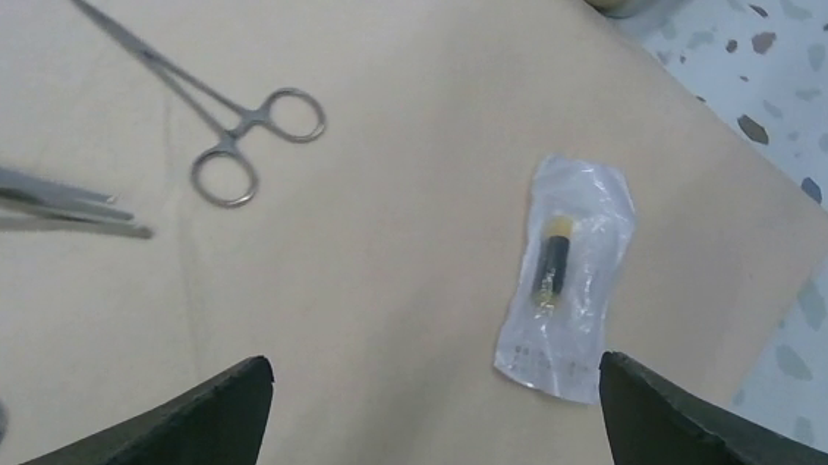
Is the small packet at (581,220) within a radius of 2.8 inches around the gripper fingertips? nope
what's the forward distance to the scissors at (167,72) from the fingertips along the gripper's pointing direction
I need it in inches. 6.0 inches
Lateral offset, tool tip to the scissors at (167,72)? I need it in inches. left: 4.9 inches
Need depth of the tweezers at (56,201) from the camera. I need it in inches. 8.8 inches
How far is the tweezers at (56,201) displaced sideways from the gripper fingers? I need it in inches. left: 6.1 inches
